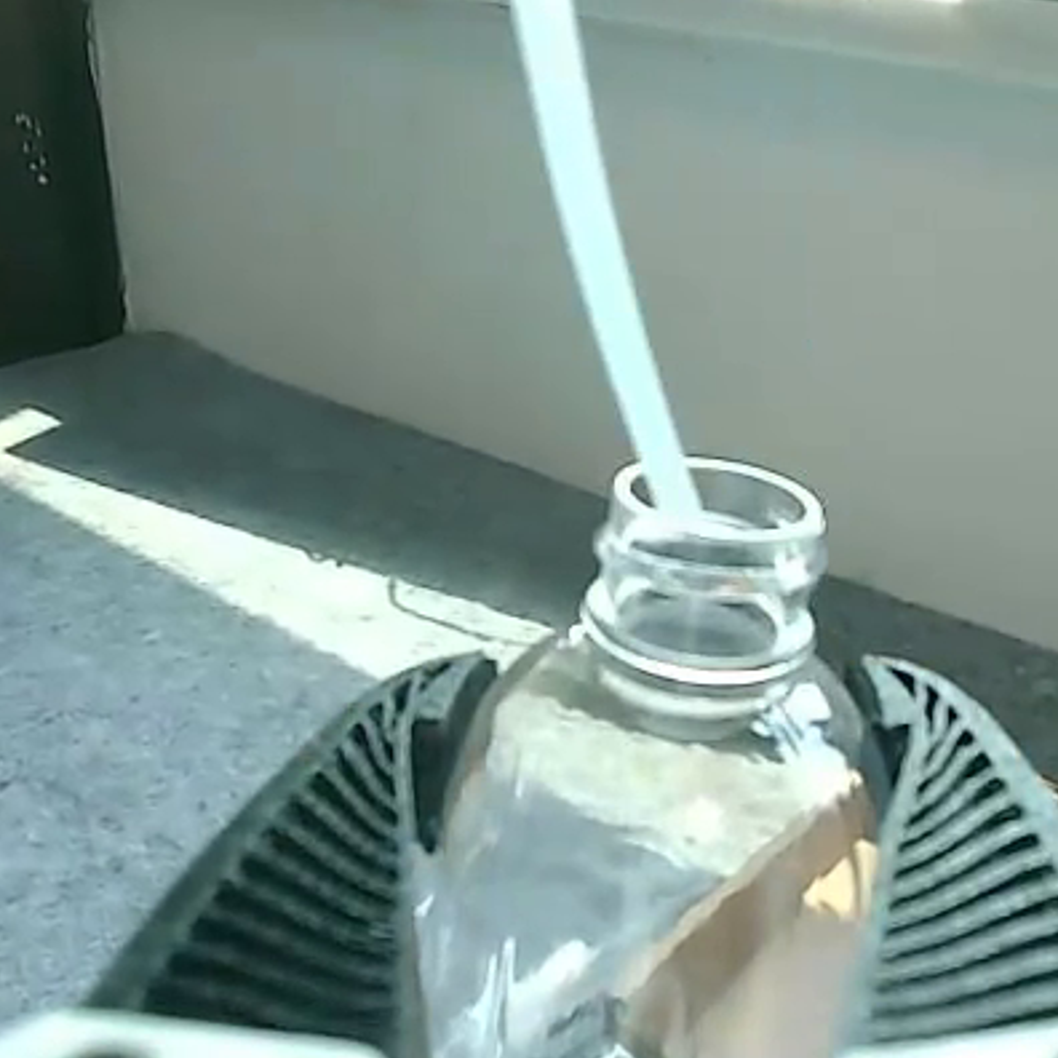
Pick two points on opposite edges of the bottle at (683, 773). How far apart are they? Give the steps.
Real size ≈ 3.7 cm
Endpoints: (455, 773), (861, 773)
Size in the image = 861 − 455 = 406 px
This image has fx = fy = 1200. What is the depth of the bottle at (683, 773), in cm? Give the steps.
Distance = focal length × real size / size in the image = 1200 × 3.7 / 406 = 10.9 cm
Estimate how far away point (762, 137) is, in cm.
51.5
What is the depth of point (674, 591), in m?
0.107
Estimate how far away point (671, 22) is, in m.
0.504
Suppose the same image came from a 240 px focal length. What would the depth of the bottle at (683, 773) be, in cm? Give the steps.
Distance = focal length × real size / size in the image = 240 × 3.7 / 406 = 2.2 cm
